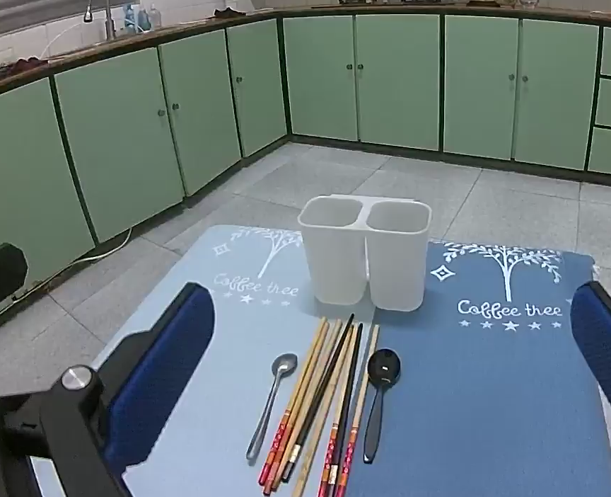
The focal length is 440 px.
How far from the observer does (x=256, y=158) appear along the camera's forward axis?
2392mm

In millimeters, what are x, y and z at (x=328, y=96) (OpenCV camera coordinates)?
(113, -829, 2285)

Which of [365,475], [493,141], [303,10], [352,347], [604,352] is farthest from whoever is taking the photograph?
[303,10]

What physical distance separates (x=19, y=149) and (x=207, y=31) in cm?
102.1

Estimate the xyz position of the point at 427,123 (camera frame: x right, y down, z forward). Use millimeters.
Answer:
(604, -620, 2042)

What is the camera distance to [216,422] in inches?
17.05

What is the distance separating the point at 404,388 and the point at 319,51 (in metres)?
2.100

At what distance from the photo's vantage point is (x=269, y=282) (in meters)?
0.623

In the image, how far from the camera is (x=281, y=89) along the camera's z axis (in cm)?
238.6

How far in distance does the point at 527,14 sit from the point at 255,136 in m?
1.513

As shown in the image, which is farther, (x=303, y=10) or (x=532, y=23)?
(x=303, y=10)

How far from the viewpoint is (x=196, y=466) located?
0.386m

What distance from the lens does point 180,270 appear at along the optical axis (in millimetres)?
667

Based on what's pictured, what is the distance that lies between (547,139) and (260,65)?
1524 millimetres

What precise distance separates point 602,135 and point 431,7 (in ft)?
3.290

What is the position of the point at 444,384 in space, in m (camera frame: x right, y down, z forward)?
(0.141, 0.150, 0.433)

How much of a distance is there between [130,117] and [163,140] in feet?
0.646

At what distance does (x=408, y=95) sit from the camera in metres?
2.013

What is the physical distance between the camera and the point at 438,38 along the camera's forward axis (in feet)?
5.788

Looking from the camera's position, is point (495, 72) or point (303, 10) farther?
point (303, 10)

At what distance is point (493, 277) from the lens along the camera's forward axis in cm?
56.1

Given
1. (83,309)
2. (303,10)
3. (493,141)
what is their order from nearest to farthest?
(83,309) < (493,141) < (303,10)

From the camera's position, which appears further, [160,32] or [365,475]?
[160,32]
